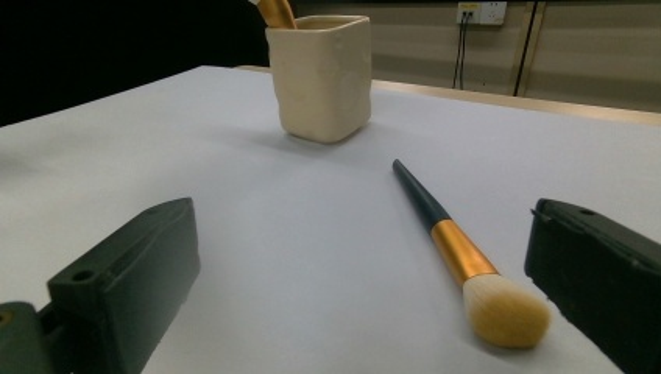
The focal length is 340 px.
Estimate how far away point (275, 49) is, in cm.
31.3
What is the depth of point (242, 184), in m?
0.293
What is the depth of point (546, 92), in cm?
130.5
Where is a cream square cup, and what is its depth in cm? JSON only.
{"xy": [320, 75], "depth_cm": 29.9}
